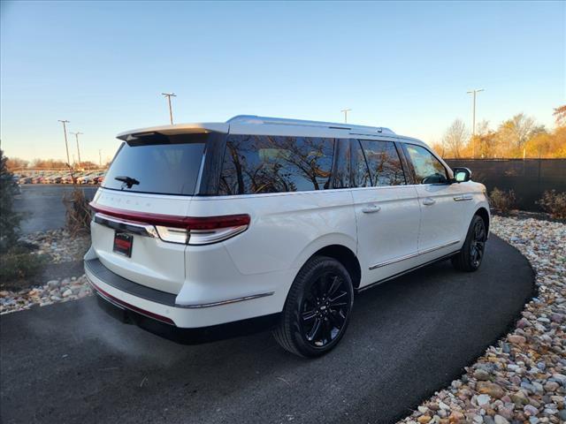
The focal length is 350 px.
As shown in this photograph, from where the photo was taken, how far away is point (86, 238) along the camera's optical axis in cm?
741

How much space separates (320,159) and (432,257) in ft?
6.98

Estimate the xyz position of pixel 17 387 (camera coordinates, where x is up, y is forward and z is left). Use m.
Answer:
(-1.31, 2.61, 1.98)

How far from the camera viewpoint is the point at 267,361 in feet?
9.33

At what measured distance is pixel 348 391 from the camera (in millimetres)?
2416

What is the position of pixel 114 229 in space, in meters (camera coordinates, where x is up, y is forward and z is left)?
(-0.12, 2.54, 1.22)

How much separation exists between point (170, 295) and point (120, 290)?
0.48m

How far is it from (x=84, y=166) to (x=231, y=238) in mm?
62070

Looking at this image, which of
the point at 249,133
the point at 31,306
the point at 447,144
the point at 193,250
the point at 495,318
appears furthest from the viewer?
the point at 447,144

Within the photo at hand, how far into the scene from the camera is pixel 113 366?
9.29 feet

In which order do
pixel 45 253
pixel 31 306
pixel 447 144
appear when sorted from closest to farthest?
pixel 31 306 → pixel 45 253 → pixel 447 144

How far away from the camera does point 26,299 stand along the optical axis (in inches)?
173

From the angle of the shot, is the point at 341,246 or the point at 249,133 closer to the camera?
the point at 249,133

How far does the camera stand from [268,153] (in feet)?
8.29

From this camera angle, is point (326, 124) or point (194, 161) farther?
point (326, 124)

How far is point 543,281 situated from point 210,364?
4.23 m

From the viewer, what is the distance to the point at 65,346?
10.4ft

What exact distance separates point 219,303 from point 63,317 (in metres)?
2.68

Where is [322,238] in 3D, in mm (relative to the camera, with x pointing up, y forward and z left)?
(-205, 2676, -300)

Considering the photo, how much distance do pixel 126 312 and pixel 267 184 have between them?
4.28ft

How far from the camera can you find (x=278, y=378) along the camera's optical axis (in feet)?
8.55

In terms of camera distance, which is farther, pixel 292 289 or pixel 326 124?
pixel 326 124

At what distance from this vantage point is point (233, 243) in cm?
213
